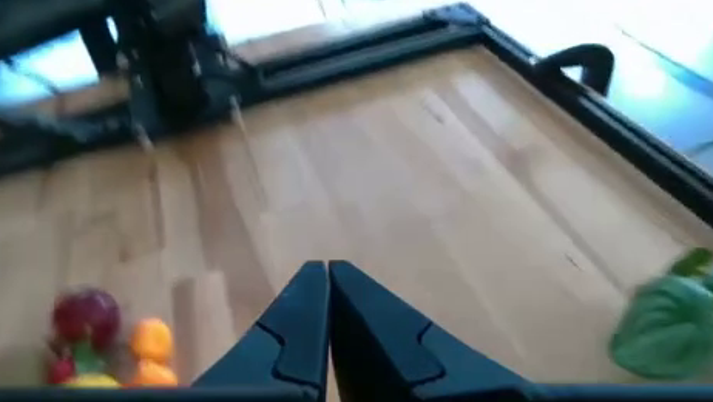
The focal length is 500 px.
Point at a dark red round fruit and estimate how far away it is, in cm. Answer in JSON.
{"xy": [85, 310], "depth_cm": 35.8}
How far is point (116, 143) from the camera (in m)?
0.570
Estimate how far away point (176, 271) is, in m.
0.422
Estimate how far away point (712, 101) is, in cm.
171.3
